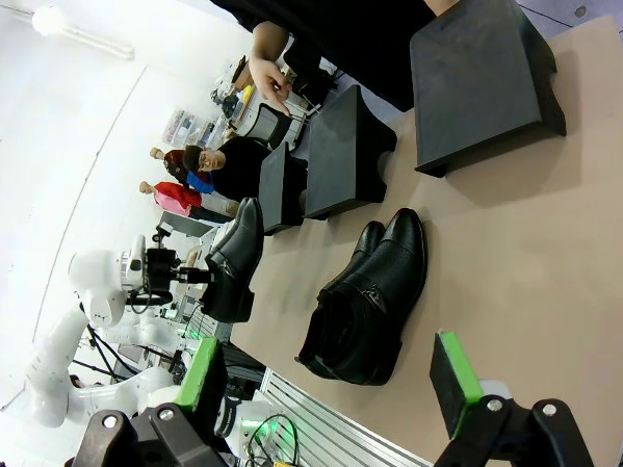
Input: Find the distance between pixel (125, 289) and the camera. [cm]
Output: About 72.3 cm
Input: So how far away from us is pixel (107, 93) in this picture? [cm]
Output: About 450.3 cm
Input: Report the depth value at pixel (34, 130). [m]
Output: About 3.879 m
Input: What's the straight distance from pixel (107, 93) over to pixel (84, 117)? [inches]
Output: About 19.1 in
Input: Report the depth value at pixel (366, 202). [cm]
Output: About 72.9 cm
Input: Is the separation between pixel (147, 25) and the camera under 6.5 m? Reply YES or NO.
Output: YES
